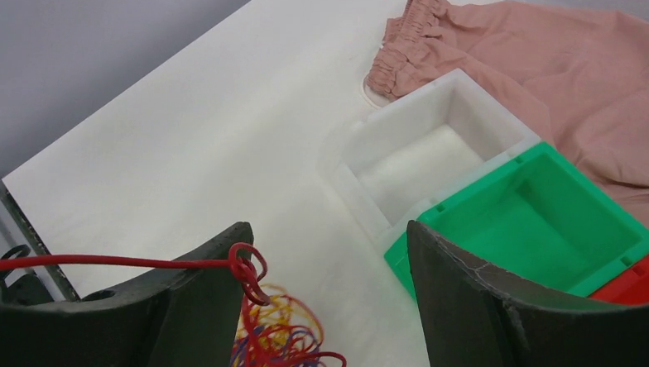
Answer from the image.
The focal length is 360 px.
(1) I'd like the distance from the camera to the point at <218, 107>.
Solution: Close to 0.516 m.
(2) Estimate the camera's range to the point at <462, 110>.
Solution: Approximately 0.406 m.
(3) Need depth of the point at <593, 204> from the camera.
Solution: Roughly 0.300 m.
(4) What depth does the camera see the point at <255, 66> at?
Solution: 0.550 m from the camera.
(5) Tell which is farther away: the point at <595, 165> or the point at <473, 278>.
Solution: The point at <595, 165> is farther.
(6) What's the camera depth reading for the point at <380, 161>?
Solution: It's 0.433 m away.
